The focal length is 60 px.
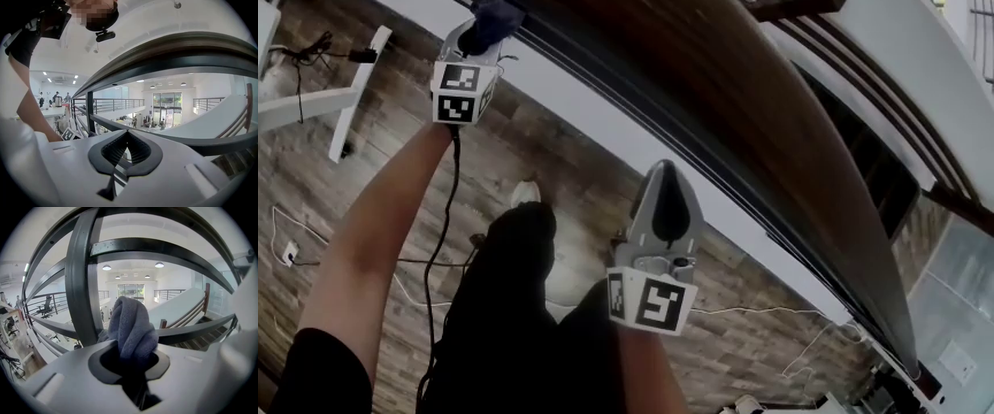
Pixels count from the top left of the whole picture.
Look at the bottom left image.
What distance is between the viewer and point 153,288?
6508mm

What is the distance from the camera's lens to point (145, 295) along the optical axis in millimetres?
6827

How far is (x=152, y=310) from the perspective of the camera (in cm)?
151.0

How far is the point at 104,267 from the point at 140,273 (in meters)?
4.340

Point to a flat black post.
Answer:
(78, 288)

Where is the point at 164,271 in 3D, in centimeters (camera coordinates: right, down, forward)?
(292.2, -310.4, 404.1)

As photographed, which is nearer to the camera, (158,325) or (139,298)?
(158,325)

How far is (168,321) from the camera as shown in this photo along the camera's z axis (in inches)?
61.67

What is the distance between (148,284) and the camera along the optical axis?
21.114 ft

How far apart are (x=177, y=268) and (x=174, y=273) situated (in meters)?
0.471

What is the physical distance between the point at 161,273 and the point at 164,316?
485.2 centimetres

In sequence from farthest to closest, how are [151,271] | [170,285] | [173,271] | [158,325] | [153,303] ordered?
[153,303] → [151,271] → [170,285] → [173,271] → [158,325]

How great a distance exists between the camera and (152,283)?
20.741ft

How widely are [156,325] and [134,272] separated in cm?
597.6

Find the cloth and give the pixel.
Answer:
(131, 329)

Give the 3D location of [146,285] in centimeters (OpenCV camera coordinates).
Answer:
(203.9, -278.9, 648.1)

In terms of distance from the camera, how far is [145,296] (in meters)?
6.846

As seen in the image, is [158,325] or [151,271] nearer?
[158,325]

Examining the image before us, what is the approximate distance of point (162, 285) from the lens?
15.750 feet
